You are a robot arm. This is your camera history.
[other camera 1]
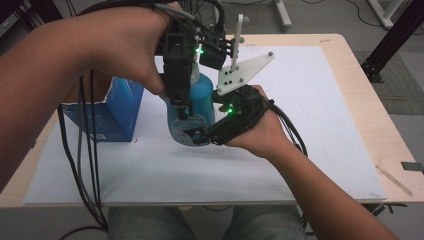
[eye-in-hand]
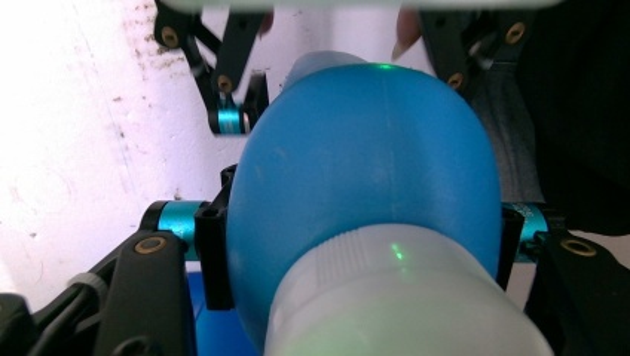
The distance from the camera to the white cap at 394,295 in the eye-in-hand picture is five centimetres.
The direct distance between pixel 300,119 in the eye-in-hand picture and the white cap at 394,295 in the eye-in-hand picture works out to five centimetres.
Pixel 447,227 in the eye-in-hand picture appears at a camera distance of eight centimetres.
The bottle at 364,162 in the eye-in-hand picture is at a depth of eight centimetres.
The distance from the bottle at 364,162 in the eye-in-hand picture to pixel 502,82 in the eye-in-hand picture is thirty-six centimetres.
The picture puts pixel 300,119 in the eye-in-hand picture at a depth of eight centimetres.
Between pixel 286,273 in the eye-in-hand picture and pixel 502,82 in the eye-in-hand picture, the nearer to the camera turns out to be pixel 286,273 in the eye-in-hand picture.
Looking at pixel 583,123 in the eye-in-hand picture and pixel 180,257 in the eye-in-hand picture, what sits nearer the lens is pixel 180,257 in the eye-in-hand picture.
